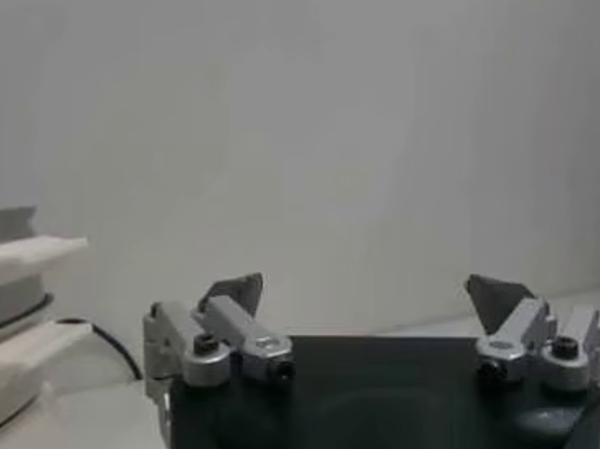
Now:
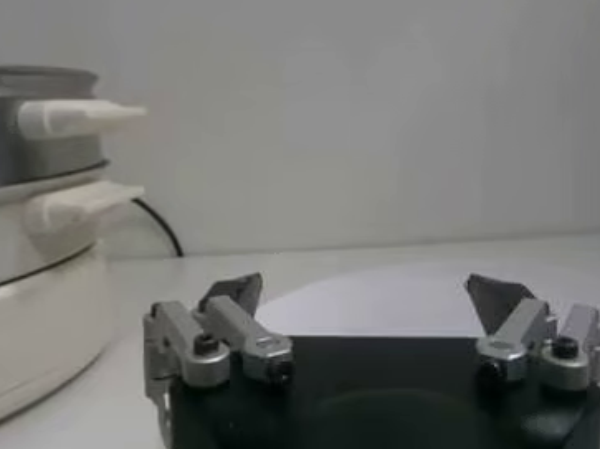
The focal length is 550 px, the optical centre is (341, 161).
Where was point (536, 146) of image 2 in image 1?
[491, 218]
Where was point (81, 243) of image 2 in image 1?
[24, 398]
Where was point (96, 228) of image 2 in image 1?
[40, 373]
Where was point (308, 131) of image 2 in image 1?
[263, 229]
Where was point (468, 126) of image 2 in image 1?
[422, 206]
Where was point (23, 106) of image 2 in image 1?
out of view
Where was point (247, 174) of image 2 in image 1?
[203, 281]
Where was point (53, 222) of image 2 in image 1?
out of view
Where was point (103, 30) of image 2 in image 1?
[41, 149]
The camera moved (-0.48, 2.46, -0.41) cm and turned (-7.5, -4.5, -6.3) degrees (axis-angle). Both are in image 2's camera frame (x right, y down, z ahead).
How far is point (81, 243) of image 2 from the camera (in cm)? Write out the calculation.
In image 1: (24, 398)
Lens distortion: small
Corrected for the turn = (24, 398) rotated by (7.5, 4.5, 6.3) degrees = (72, 279)
Disparity in y = 279 - 243 = 36 px
Pixels from centre = 279 - 161 = 118 px
Depth = (focal length · move down - pixels from centre · move ahead) / disparity = (550 · 2.46 - 118 · (-0.41)) / 36 = (1353 - (-48.38)) / 36 = 1401.38 / 36 = 38.9 cm
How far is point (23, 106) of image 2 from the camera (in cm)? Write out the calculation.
In image 1: out of view, so can't triangulate
Depth ≈ 33.3 cm
